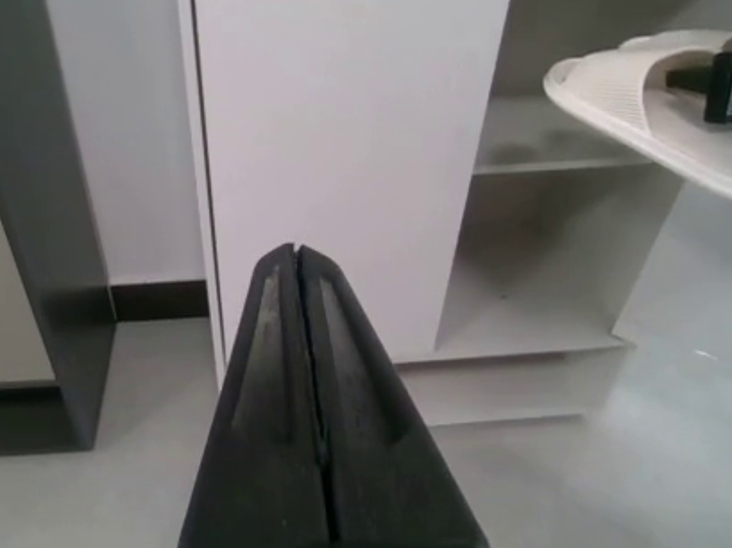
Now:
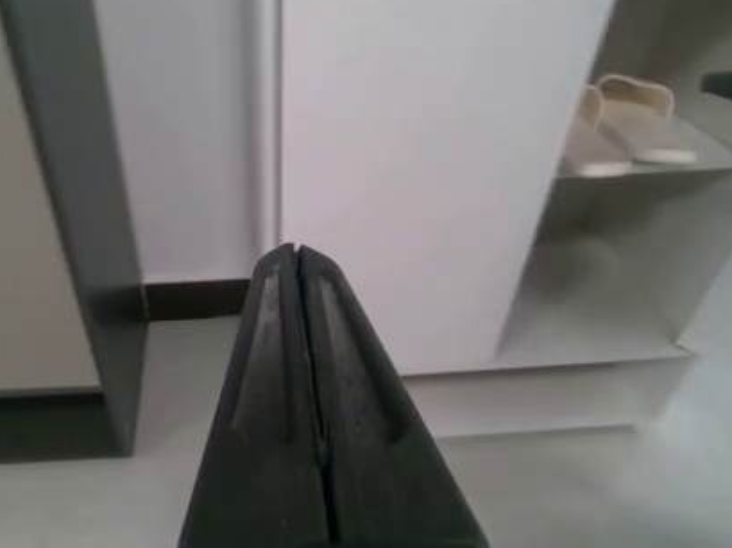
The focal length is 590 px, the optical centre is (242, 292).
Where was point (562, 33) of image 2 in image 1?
[466, 36]
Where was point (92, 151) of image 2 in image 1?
[44, 155]
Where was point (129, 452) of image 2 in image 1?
[89, 446]
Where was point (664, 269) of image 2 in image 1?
[600, 262]
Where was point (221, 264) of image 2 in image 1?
[178, 265]
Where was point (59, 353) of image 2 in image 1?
[14, 349]
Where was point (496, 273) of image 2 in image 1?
[428, 265]
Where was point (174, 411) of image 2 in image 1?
[136, 407]
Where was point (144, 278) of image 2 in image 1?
[109, 280]
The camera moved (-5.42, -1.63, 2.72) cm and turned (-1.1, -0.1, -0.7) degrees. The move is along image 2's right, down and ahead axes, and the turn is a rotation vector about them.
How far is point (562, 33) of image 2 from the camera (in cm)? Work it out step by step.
In image 1: (466, 36)
Lens distortion: too large to triangulate
Estimated depth ≈ 41.0 cm
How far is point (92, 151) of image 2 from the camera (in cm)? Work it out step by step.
In image 1: (44, 155)
Lens distortion: small
Without the rotation = (44, 155) rotated by (1.1, 0.1, 0.7) degrees = (46, 141)
Shift in x = 46 − 92 = -46 px
Pixels from centre = 46 − 242 = -196 px
Depth = (focal length × move right − pixels from centre × move ahead) / shift = (590 × (-5.42) − (-196) × 2.72) / (-46) = (-3197.8 − (-533.12)) / (-46) = -2664.68 / (-46) = 57.9 cm
